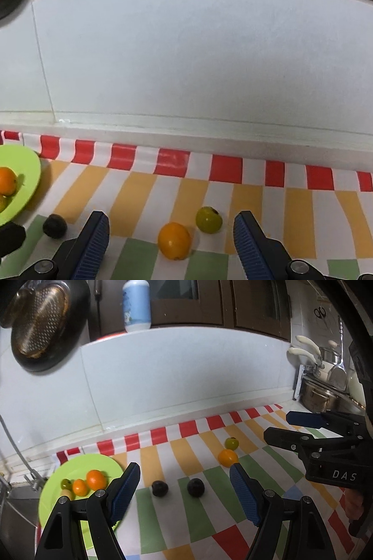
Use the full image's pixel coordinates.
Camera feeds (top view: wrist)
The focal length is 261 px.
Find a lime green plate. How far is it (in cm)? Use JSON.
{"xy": [20, 168], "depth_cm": 35.2}
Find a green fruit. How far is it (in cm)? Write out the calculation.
Pixel: (208, 219)
Endpoints: (195, 220), (222, 220)
Size in the image = 222 - 195 = 27 px
Actual size: about 2.8 cm
Depth = focal length * actual size / size in the image = 261 * 2.8 / 27 = 27.1 cm
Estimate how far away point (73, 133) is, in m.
0.390
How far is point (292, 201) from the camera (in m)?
0.295
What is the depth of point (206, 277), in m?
0.222
